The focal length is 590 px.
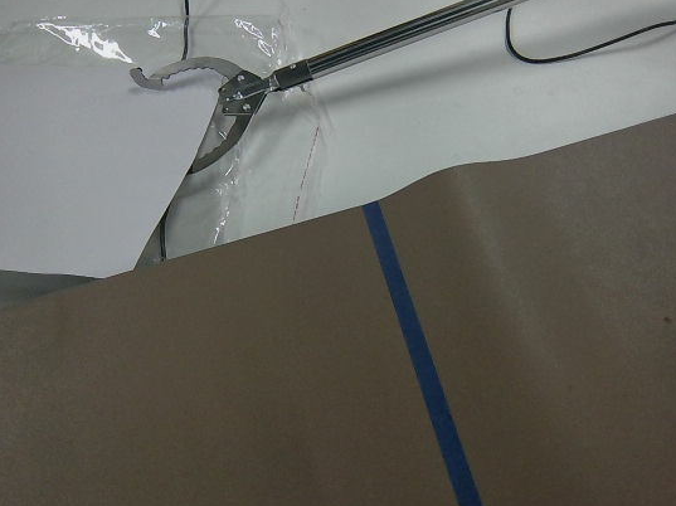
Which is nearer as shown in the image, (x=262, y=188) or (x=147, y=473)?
(x=147, y=473)

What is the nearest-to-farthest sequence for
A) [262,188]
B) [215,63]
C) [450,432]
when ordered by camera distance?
[450,432] → [262,188] → [215,63]

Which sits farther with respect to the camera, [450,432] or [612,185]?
[612,185]

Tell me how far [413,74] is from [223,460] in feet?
1.270

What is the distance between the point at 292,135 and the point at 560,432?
0.345 meters

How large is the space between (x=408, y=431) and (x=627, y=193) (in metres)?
0.180

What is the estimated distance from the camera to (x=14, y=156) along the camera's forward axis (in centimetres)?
50.8

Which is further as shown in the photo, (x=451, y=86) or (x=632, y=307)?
(x=451, y=86)

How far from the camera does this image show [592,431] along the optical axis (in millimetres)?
268

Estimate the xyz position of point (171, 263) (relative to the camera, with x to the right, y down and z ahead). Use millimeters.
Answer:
(-99, 6, 349)

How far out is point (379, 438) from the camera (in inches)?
11.07

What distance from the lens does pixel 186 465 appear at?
0.290 m

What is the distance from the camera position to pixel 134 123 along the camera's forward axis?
533mm

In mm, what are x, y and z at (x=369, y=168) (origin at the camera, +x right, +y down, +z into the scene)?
(27, -72, 495)

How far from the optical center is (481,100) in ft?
1.684

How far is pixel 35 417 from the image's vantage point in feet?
1.032

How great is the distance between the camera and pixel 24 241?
0.433m

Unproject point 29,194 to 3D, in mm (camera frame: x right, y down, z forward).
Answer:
(-248, -47, 473)

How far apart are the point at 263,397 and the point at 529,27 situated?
435 mm

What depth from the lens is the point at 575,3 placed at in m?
0.554

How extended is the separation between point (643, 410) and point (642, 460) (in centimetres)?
2.2

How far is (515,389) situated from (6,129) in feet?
1.632

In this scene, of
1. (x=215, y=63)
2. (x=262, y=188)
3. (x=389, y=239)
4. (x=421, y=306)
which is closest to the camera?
(x=421, y=306)
